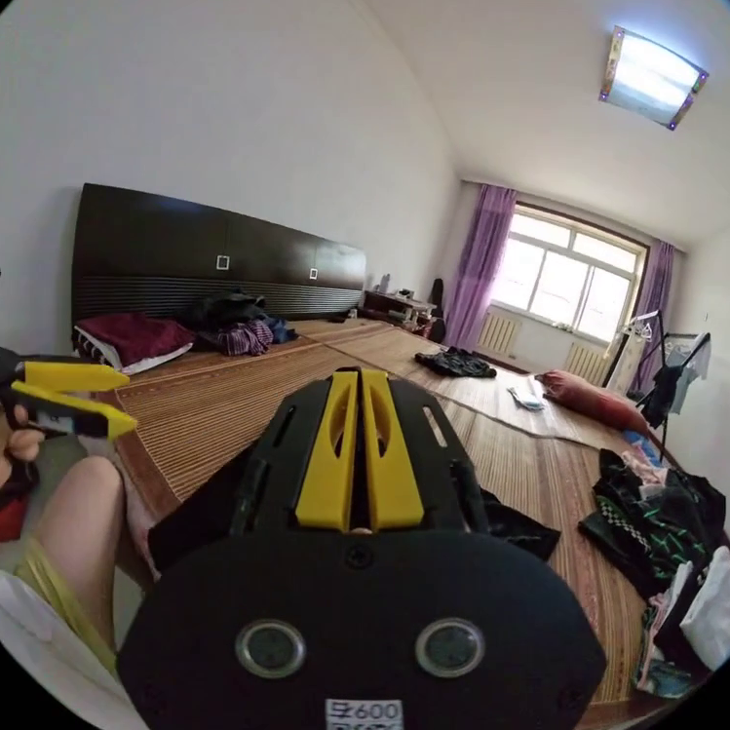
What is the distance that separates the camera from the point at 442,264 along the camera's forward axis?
16.712 feet

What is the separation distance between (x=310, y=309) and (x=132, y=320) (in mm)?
1501

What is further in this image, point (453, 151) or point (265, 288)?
point (453, 151)

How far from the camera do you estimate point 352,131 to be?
6.176 ft

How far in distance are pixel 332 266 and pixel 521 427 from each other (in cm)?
199.9

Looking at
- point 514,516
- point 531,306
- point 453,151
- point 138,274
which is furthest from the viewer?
point 531,306

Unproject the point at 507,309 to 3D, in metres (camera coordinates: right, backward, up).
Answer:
(2.793, -4.850, 1.038)

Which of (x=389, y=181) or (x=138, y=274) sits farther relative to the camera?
(x=389, y=181)

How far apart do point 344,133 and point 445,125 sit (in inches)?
92.30

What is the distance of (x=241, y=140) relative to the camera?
1.214 metres

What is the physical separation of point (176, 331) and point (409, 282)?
3.732 m

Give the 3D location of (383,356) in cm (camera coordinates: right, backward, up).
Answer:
(12.0, -173.8, 5.6)

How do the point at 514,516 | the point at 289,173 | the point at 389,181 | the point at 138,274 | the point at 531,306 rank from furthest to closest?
the point at 531,306 > the point at 389,181 > the point at 289,173 > the point at 138,274 > the point at 514,516

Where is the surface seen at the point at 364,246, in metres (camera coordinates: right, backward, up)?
(-0.007, -2.787, 1.288)

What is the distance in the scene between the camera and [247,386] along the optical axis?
100.5cm

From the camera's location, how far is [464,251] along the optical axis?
15.896 feet

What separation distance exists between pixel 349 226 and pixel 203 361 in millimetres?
2020

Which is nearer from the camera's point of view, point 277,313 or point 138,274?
point 138,274

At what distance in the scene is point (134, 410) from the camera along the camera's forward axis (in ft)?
2.135

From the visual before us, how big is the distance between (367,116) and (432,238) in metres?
2.677

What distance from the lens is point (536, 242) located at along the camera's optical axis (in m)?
4.447

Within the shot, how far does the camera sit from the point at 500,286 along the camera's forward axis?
15.991ft

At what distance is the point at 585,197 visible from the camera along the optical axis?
3.287 m
